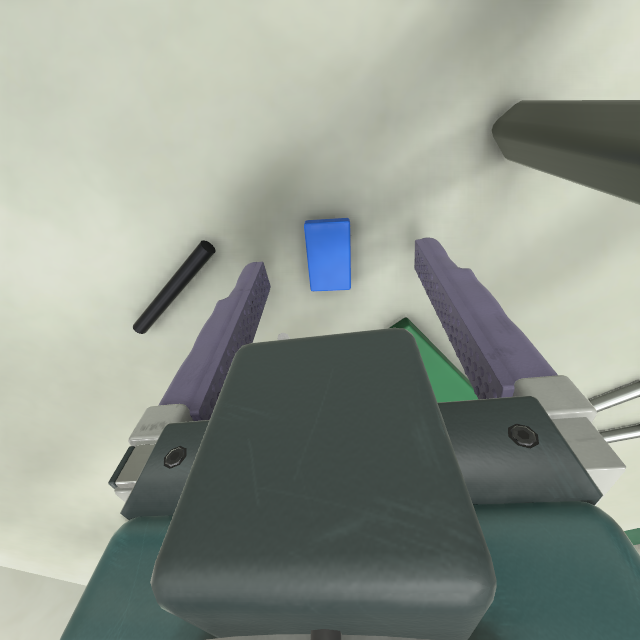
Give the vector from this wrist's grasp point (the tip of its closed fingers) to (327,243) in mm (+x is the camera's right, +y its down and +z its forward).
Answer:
(-6, -13, 7)

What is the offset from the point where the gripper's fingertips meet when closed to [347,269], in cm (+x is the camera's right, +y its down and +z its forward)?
(0.6, 0.0, 1.7)

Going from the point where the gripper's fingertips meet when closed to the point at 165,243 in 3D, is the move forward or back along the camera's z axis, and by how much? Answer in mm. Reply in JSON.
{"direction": "forward", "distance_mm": 19}

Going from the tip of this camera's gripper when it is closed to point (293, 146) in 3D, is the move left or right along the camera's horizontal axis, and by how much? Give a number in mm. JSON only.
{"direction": "left", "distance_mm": 24}

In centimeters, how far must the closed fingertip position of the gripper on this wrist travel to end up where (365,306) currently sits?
5.1

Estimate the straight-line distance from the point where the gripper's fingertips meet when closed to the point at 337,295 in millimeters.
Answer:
40

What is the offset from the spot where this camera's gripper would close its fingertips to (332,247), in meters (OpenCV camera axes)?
(-0.003, -0.012, 0.009)

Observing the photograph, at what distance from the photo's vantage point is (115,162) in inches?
6.26

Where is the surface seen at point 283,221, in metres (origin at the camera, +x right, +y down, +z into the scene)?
(-0.021, -0.057, 0.174)

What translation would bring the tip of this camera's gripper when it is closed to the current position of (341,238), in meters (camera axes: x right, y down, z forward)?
(0.002, -0.016, 0.005)

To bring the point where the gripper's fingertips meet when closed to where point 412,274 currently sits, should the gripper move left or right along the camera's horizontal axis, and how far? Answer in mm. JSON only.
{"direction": "right", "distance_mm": 49}

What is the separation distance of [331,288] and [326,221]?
0.137 ft

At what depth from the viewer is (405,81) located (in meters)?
0.135

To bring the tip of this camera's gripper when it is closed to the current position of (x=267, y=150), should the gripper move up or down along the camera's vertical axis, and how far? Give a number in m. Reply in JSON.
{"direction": "up", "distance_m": 0.056}

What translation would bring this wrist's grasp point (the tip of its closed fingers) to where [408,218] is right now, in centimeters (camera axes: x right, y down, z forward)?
(4.0, -2.7, 0.5)

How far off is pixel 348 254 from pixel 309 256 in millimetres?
23

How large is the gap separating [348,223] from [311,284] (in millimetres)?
44

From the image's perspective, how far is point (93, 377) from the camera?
26.0 cm

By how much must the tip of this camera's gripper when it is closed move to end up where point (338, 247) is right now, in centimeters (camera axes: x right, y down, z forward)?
(0.0, -1.1, 0.9)

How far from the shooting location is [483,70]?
132mm
